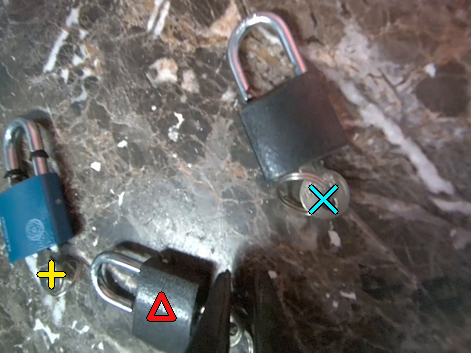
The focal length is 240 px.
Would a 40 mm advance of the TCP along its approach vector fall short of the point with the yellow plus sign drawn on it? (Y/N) N
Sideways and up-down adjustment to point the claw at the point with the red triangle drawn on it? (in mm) left: 31 mm / down: 10 mm
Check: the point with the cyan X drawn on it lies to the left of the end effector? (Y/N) N
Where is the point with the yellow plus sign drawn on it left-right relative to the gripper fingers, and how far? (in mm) left: 98 mm
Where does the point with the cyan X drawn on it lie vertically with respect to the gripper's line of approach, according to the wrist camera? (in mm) up: 34 mm
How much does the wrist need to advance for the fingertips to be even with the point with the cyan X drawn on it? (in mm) approx. 7 mm
